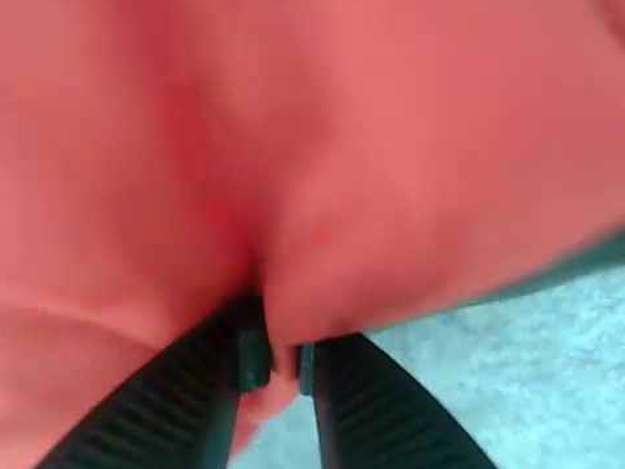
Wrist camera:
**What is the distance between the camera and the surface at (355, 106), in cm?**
10 centimetres.

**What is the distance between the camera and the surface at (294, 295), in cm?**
13 centimetres.

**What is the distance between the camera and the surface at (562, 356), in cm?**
16 centimetres.

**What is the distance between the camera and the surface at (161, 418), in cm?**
9 centimetres.

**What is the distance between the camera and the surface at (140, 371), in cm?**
10 centimetres.

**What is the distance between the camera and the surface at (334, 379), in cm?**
11 centimetres.

